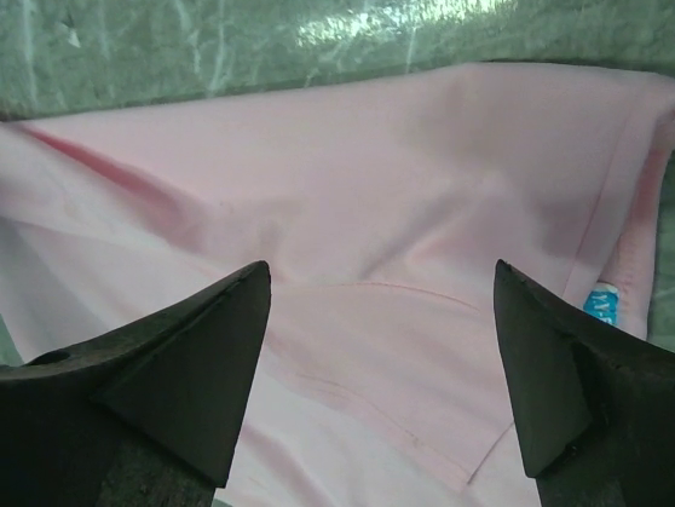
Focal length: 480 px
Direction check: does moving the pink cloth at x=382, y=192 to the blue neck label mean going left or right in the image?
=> Right
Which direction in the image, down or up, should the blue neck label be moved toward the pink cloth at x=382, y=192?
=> Up
